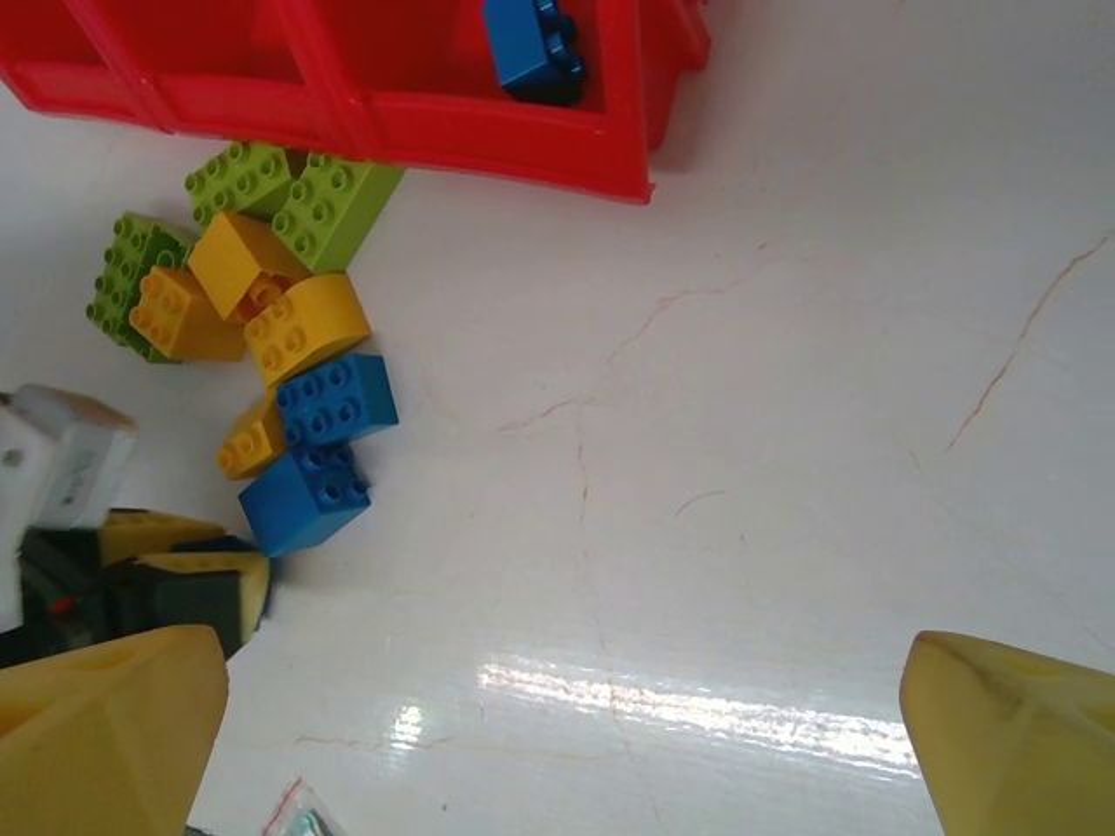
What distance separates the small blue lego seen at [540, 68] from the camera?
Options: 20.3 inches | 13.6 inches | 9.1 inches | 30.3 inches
9.1 inches
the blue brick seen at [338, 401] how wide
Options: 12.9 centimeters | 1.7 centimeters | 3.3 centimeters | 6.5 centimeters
3.3 centimeters
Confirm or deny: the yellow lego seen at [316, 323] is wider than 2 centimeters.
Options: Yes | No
Yes
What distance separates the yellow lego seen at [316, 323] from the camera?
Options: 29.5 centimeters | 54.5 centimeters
29.5 centimeters
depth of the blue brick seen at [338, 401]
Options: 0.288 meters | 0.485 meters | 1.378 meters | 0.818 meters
0.288 meters
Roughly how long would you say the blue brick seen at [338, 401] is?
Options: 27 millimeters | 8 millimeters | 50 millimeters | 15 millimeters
50 millimeters
